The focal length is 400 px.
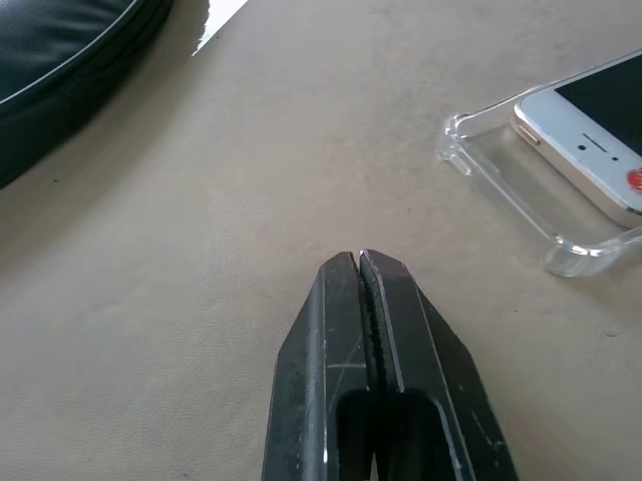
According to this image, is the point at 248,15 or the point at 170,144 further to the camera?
the point at 248,15

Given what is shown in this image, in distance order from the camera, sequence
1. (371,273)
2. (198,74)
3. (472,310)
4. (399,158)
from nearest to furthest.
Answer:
(371,273), (472,310), (399,158), (198,74)

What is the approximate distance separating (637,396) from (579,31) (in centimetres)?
13.8

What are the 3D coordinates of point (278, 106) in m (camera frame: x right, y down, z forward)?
(-0.016, -0.053, 0.154)

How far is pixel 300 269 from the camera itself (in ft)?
0.359

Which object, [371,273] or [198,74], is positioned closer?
[371,273]

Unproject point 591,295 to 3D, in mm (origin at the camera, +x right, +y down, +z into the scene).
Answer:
(67, 13, 97)

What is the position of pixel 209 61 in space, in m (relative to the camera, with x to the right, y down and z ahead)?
(-0.046, -0.074, 0.161)

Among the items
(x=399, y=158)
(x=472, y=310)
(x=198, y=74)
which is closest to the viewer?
(x=472, y=310)

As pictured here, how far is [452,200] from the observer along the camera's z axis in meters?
0.115

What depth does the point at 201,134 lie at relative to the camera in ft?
0.474

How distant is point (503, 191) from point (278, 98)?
0.302 ft

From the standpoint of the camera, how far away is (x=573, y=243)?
0.106 m

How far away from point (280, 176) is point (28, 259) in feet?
0.258

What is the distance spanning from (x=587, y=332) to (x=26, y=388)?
137mm

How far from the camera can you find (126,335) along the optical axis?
102 millimetres

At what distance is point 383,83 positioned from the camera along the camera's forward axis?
14.8cm

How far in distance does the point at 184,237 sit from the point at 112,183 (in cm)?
3.6

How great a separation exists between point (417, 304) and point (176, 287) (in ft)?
0.230

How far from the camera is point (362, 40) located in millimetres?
177

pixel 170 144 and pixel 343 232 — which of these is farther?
pixel 170 144

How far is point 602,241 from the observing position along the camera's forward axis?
0.108 metres

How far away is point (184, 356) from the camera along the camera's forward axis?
0.321 feet
